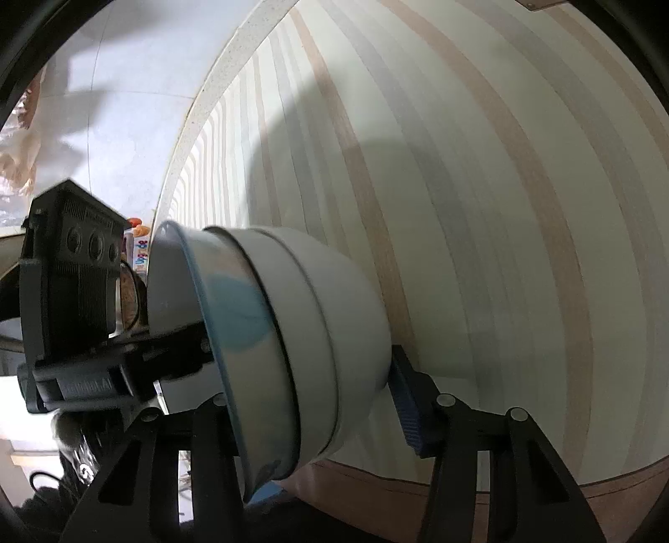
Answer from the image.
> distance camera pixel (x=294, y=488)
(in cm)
24 cm
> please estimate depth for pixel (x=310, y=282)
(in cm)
9 cm
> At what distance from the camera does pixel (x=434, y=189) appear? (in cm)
11 cm
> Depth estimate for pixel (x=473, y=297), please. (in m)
0.10 m
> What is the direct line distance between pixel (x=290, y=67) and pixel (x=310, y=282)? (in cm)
23 cm
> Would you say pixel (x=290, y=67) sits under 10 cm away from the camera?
no
